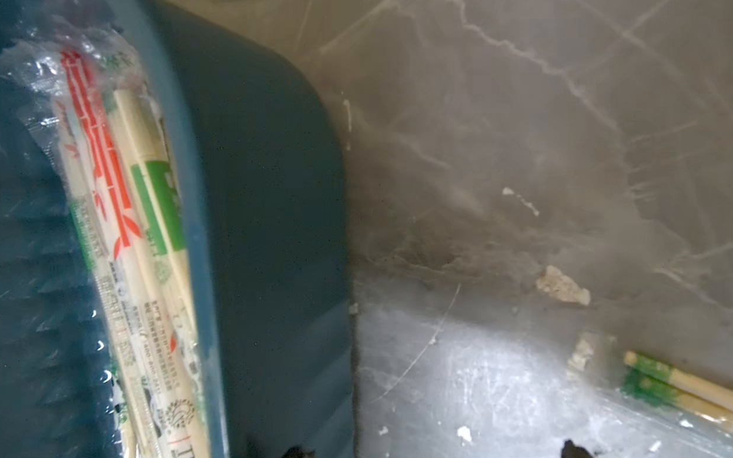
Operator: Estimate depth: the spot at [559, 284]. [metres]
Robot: About 0.107 metres from the camera.
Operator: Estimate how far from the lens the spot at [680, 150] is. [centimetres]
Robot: Approximately 8.9 centimetres.
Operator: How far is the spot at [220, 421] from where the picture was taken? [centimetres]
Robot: Estimated at 8.1 centimetres.
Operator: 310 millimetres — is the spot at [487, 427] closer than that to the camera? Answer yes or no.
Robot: Yes
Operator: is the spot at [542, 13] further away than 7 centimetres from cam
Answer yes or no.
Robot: Yes
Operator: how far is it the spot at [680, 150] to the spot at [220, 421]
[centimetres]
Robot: 11.8 centimetres
